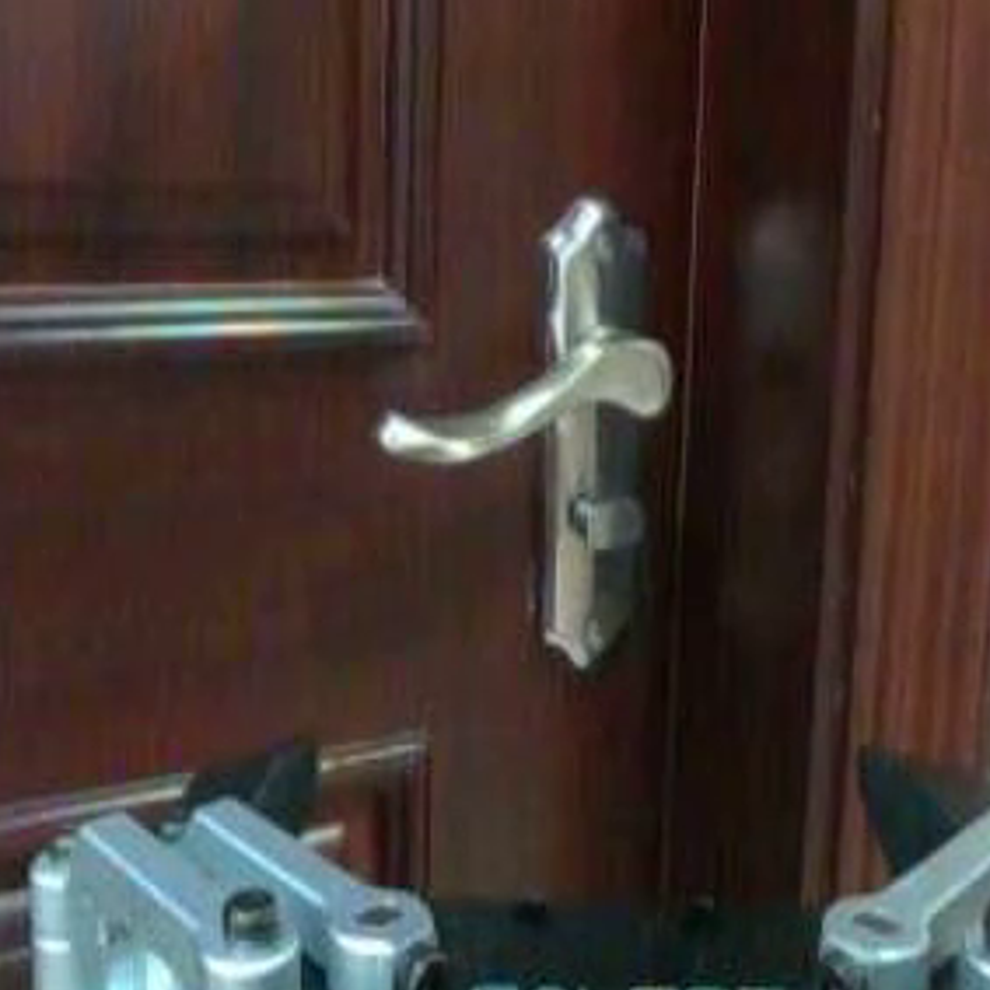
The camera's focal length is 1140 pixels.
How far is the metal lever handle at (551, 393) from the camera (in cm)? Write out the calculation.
True size: about 12.2 cm
Endpoints: (378, 436), (670, 364)
Apparent size = sqrt((670 - 378)^2 + (436 - 364)^2) = 301 px
Depth = focal length * true size / apparent size = 1140 * 12.2 / 301 = 46.2 cm
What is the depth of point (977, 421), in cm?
43.1
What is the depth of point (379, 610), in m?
0.477
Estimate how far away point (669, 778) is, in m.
0.537
